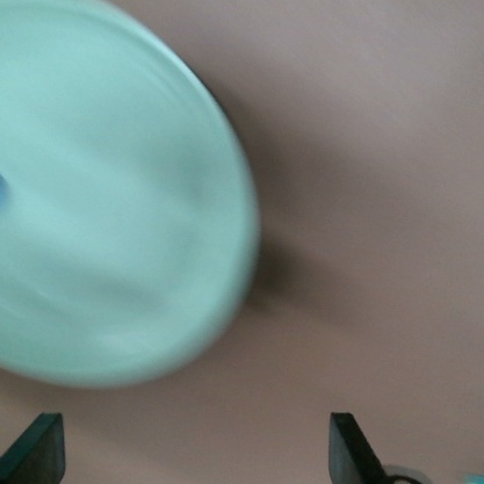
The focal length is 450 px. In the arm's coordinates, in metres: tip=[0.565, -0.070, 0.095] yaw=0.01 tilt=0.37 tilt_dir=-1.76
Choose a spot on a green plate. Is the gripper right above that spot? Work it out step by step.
Green plate: at (53, 200)
Where the gripper would land: (217, 306)
Offset right in the image ≈ -0.088 m
Offset up in the image ≈ 0.050 m
Image right, in the arm's axes = (cos(yaw), sin(yaw)) = (cos(0.01), sin(0.01)) = (1.000, 0.010)
Image up, in the arm's axes = (-sin(yaw), cos(yaw)) = (-0.010, 1.000)
Move = offset right * image right + offset up * image up = -0.088 * (1.000, 0.010) + 0.050 * (-0.010, 1.000) = (-0.088, 0.049) m
New position = tip + move = (0.565, -0.070) + (-0.088, 0.049) = (0.477, -0.021) m
Distance to move = sqrt((-0.088)^2 + 0.049^2) = 0.101 m
Lined up (within 0.02 m)? 0.101 >= 0.02, so no
